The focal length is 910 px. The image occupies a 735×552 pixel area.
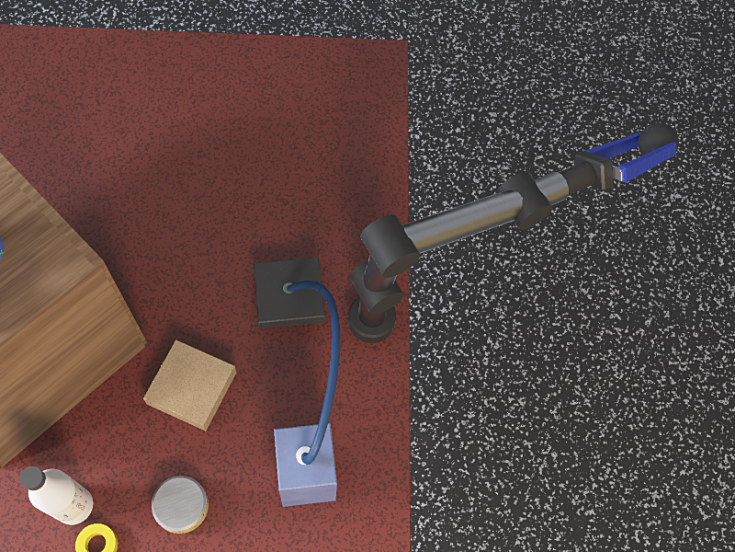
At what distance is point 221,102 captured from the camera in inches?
68.72

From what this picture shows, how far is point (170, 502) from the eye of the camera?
4.630 ft

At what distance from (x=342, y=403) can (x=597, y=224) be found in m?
1.41

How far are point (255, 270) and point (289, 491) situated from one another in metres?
0.41

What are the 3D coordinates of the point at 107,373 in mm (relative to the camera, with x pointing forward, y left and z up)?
(1506, 431, -161)

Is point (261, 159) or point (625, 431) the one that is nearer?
point (261, 159)

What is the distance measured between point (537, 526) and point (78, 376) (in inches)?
53.05

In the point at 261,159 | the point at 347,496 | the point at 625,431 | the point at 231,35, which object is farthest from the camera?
the point at 625,431

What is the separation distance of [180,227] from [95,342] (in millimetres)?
322

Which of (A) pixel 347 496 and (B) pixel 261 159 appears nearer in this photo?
(A) pixel 347 496

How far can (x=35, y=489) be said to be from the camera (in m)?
1.23

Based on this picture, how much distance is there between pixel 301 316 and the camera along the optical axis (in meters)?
1.54

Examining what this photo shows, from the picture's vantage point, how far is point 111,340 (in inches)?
56.22

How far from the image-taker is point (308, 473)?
132.6cm

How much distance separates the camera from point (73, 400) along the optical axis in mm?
1479

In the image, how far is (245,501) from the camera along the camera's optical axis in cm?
145.1

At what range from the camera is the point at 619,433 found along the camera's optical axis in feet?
7.96

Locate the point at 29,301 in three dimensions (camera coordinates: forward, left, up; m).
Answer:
(1.207, 0.449, -0.034)

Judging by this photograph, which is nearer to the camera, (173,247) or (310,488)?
(310,488)

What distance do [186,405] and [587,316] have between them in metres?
1.42

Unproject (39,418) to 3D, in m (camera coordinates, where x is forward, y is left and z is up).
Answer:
(1.431, 0.516, -0.224)

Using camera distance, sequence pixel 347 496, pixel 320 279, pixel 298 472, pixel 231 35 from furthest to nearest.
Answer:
1. pixel 231 35
2. pixel 320 279
3. pixel 347 496
4. pixel 298 472

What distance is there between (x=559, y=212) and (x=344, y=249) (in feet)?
4.01
